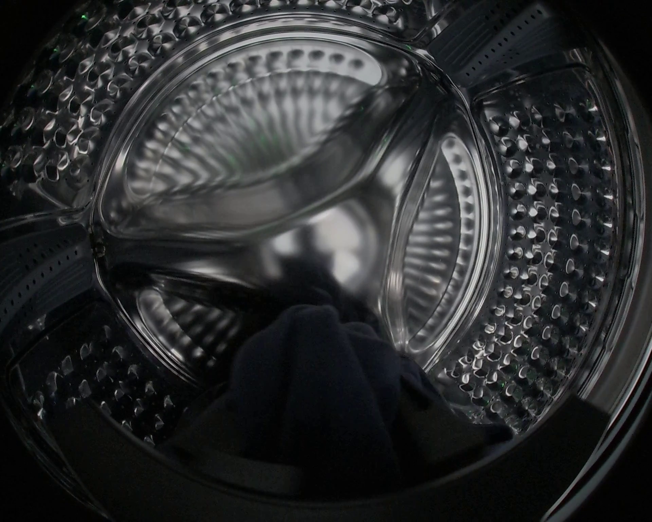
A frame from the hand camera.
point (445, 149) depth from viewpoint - 0.15 meters
